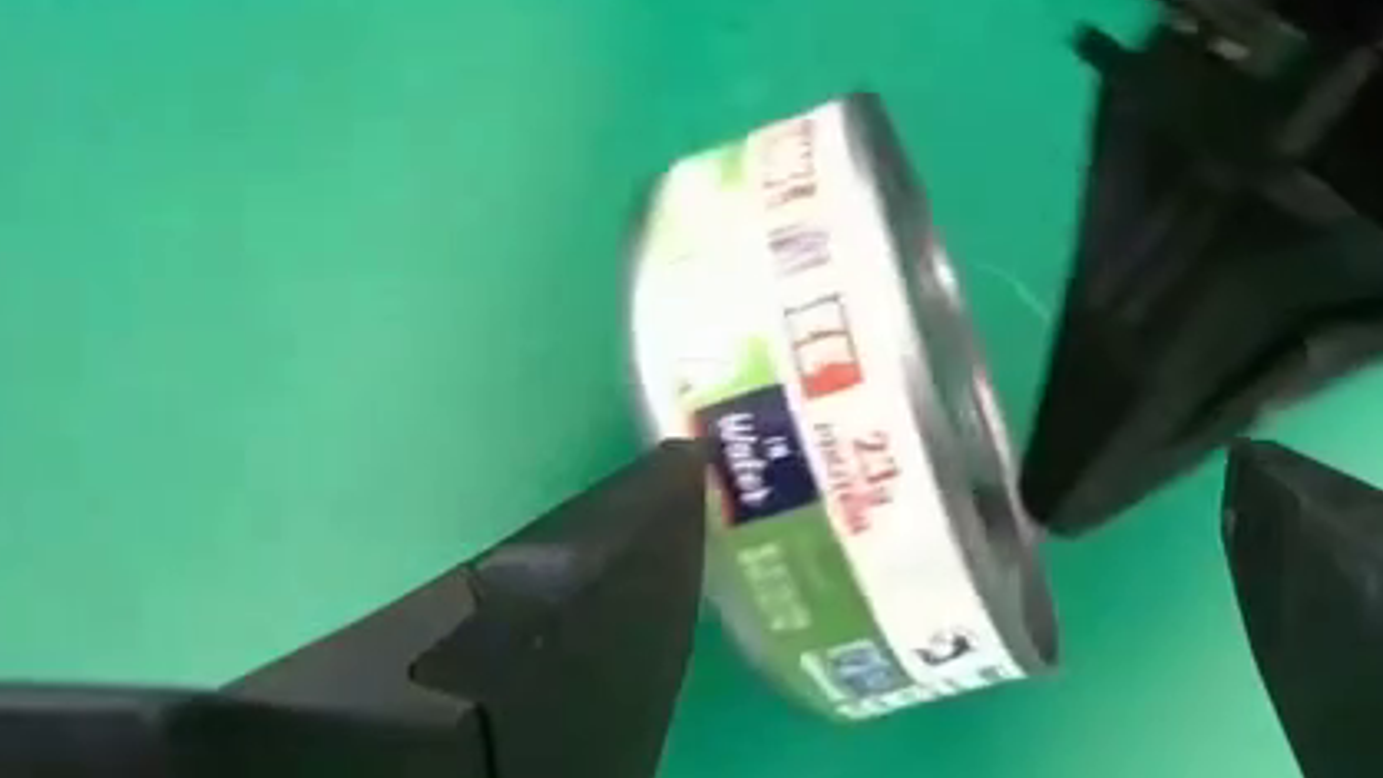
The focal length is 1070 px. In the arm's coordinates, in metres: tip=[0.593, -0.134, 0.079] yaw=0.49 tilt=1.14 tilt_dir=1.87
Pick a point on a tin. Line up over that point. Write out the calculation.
Tin: at (835, 412)
Where the gripper would land: (840, 598)
Gap right in the picture ≈ -0.007 m
Gap up in the picture ≈ 0.015 m
Picture right, in the arm's axes = (cos(yaw), sin(yaw)) = (cos(0.49), sin(0.49)) = (0.882, 0.471)
Picture up, in the arm's axes = (-sin(yaw), cos(yaw)) = (-0.471, 0.882)
Move = gap right * picture right + gap up * picture up = -0.007 * (0.882, 0.471) + 0.015 * (-0.471, 0.882) = (-0.013, 0.010) m
Target = tip + move = (0.593, -0.134) + (-0.013, 0.010) = (0.580, -0.124) m
Distance to move = sqrt((-0.013)^2 + 0.010^2) = 0.016 m
Lined up already (within 0.02 m)? 0.016 < 0.02, so yes
